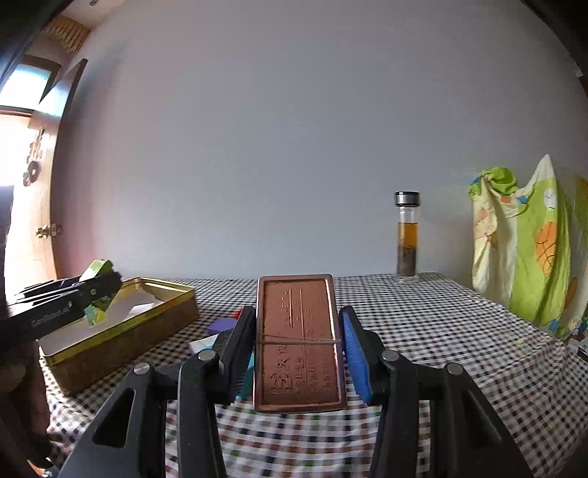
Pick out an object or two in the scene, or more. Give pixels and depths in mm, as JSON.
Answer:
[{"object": "copper-coloured embossed tin", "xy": [298, 342], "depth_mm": 99}]

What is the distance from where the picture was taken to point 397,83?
47.3 centimetres

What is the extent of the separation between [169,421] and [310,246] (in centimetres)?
49.1

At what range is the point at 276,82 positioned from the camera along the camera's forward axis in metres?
0.502

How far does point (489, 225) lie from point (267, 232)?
0.614 metres

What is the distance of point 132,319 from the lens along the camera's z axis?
8.59 inches

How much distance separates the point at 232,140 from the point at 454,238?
68.2cm

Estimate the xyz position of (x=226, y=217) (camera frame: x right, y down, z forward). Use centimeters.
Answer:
(-18.8, -9.5, 57.8)

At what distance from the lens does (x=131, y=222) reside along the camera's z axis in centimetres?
60.7

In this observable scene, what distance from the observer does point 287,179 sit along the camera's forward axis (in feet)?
1.803

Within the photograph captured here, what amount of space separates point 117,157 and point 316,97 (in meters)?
0.723

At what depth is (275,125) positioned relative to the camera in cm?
52.7

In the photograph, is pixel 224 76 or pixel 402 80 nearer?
pixel 402 80

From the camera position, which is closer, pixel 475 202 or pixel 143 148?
pixel 475 202

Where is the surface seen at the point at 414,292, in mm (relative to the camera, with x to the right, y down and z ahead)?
(249, 83, 427)

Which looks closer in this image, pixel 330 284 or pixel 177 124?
pixel 330 284

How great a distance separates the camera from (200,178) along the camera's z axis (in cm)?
56.6

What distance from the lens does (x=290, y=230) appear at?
0.570m
